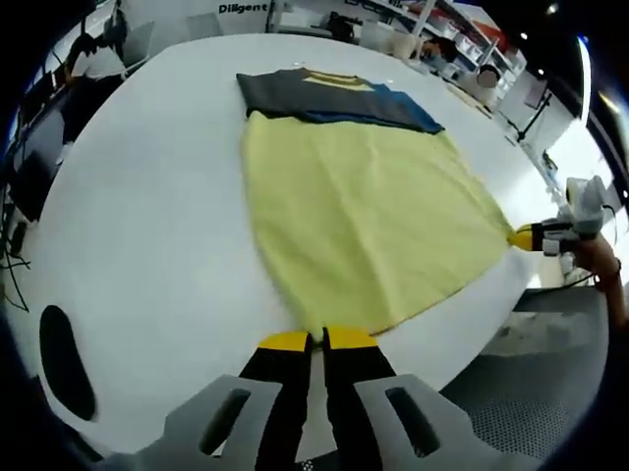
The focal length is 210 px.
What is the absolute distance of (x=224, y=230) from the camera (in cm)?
14.0

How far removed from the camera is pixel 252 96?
213mm

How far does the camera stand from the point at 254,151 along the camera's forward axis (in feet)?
0.589

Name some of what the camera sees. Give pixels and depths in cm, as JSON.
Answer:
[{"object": "yellow garment", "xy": [365, 216], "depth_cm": 17.3}, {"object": "white table", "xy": [146, 195], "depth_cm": 13.5}]

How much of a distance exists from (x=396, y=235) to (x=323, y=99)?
0.215 m

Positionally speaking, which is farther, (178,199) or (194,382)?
(178,199)

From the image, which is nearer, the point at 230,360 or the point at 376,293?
the point at 230,360

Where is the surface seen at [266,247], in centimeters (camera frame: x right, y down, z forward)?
(-3.6, 0.8, 14.1)

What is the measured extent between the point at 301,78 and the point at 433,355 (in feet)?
1.390

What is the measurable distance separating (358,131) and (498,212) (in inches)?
10.56

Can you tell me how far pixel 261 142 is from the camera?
0.613 feet

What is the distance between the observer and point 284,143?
0.193 meters

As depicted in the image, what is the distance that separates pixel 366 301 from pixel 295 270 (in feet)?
0.177

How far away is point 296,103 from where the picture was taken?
0.742 ft

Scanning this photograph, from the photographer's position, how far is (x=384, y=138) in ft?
0.796

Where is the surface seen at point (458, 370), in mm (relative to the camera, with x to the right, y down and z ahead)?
(123, 119, 125)

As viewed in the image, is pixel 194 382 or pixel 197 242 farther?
pixel 197 242

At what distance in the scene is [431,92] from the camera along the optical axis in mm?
520
